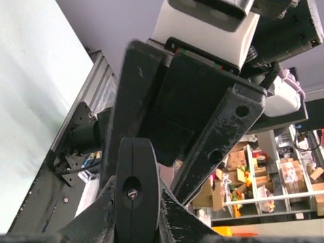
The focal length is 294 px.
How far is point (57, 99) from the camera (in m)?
0.604
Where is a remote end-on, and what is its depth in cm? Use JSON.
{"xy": [136, 218], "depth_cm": 8.8}
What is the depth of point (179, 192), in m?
0.186
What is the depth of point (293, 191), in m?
3.997
